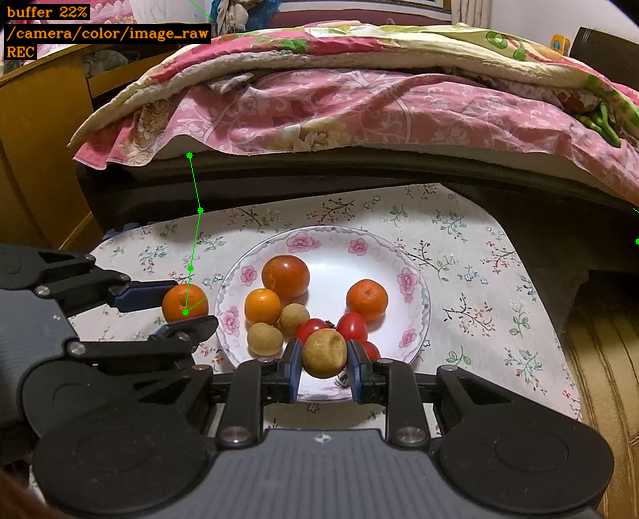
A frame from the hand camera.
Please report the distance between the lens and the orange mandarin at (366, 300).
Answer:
23.9 cm
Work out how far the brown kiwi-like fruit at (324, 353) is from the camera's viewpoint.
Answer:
13.3 cm
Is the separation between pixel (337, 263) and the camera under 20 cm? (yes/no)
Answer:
no
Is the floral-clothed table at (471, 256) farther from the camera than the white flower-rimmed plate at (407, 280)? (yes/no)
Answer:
yes
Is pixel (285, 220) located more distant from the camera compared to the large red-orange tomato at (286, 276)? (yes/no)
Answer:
yes
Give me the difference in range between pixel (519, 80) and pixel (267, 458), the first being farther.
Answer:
25.8 cm
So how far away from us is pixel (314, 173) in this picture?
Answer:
34.3 cm
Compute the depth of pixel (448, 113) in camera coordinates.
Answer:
29.0 cm
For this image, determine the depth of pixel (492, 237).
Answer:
32.8 cm
